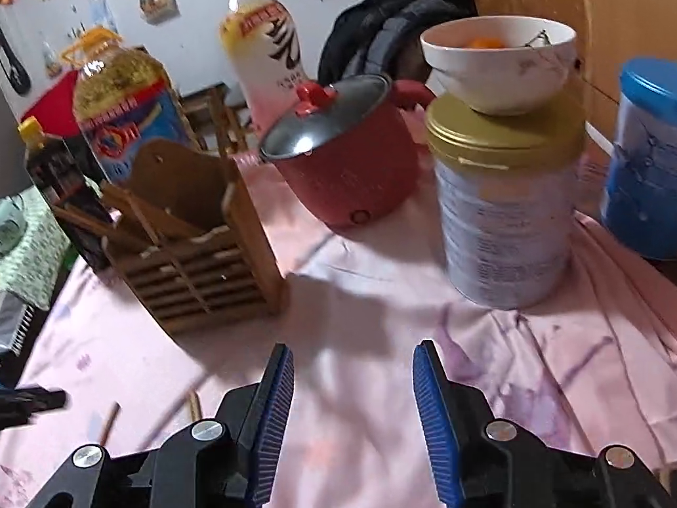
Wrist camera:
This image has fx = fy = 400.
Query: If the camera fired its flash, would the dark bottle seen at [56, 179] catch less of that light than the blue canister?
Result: Yes.
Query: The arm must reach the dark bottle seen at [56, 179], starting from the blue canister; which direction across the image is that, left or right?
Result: Left.
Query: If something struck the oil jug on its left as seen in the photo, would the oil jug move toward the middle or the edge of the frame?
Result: The middle.
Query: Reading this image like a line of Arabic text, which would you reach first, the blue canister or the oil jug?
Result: The blue canister.
